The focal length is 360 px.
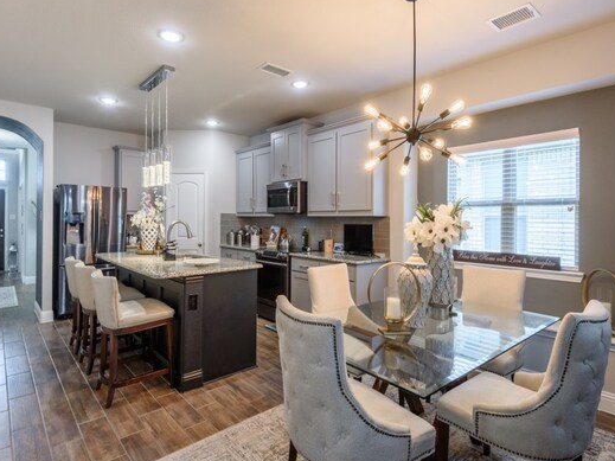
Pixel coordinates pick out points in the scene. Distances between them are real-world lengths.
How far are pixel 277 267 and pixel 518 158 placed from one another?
2896 mm

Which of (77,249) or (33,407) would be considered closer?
(33,407)

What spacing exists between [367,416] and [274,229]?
433 cm

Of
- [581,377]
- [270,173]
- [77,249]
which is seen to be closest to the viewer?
[581,377]

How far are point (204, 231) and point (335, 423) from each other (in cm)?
478

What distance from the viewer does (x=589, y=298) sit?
307 cm

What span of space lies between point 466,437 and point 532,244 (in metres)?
1.89

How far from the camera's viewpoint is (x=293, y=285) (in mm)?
4523

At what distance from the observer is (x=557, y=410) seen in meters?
1.52

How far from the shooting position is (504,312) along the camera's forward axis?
258 cm

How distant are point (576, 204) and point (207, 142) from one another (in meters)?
4.83

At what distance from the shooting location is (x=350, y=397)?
1.36m

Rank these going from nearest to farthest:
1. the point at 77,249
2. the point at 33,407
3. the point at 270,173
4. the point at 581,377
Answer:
the point at 581,377 → the point at 33,407 → the point at 77,249 → the point at 270,173

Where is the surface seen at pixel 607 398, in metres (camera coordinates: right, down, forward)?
(2.19, 1.23, 2.80)

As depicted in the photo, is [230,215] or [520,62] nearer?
[520,62]

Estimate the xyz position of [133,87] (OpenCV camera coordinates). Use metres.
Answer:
(-1.92, -1.57, 3.82)

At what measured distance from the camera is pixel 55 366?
125 inches

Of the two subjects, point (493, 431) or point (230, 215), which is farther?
point (230, 215)

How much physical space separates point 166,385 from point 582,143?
155 inches

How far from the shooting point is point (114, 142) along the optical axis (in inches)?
222

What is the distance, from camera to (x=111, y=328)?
2594mm

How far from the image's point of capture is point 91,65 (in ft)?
10.7

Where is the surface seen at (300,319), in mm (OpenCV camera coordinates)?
(-31, 335, 1376)
